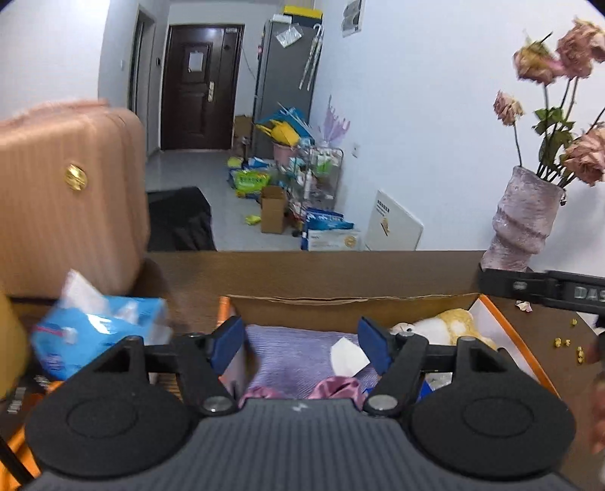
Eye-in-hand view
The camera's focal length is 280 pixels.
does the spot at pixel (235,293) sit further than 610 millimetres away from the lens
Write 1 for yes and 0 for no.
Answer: 0
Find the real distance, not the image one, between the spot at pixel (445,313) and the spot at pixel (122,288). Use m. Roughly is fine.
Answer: 0.40
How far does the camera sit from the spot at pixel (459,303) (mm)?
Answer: 319
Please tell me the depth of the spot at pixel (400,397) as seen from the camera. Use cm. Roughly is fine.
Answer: 6
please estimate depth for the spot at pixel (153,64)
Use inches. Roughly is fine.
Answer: 114
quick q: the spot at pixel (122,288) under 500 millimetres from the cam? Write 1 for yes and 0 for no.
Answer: 1
